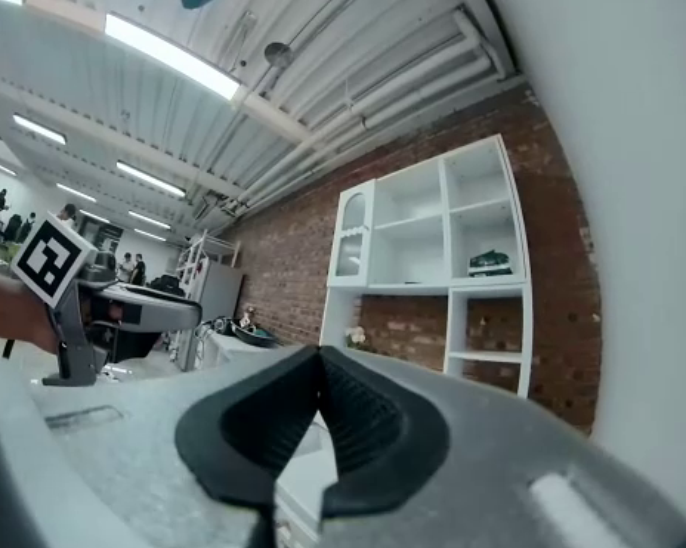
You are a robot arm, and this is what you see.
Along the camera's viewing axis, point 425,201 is 132 cm out.
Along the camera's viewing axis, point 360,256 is 127 cm out.
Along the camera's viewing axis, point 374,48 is 117 cm out.
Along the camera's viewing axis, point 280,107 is 179 cm out.
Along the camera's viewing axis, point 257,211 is 355 cm out.
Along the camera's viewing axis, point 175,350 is 272 cm out.
